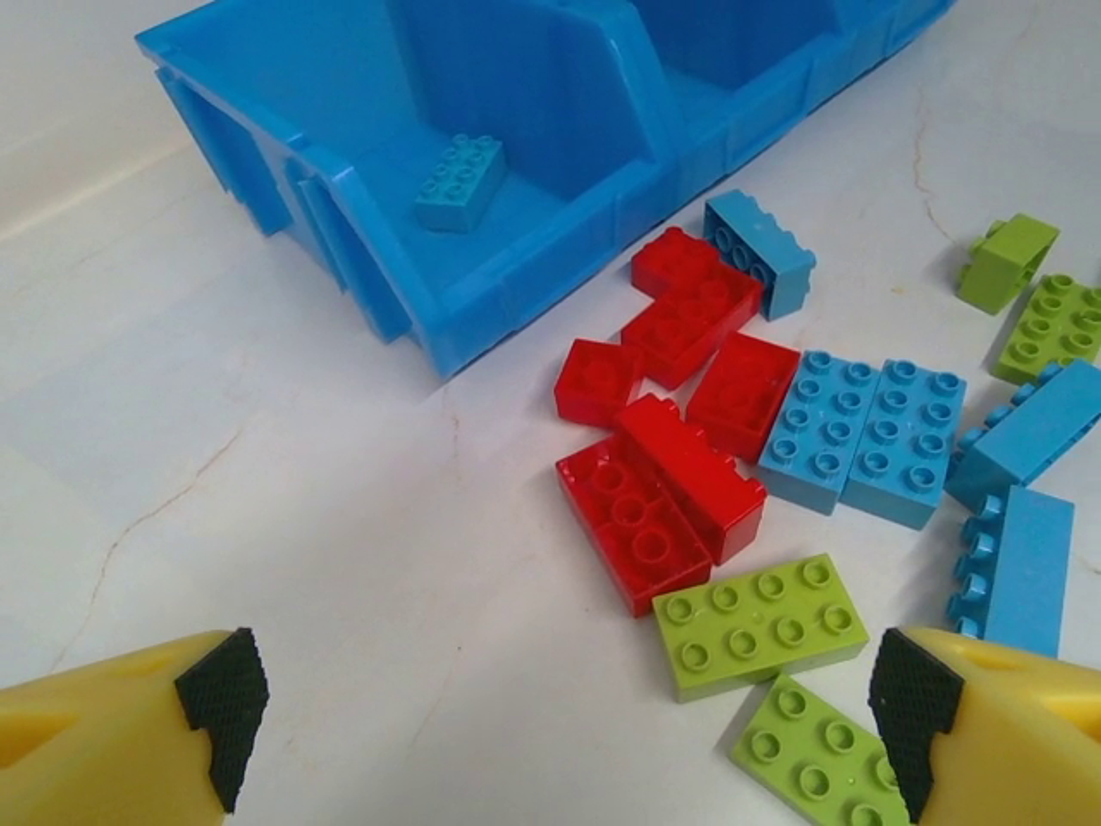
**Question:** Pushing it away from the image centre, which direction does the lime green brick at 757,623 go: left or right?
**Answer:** right

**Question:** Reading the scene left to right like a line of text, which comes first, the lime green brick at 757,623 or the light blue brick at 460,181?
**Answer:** the light blue brick

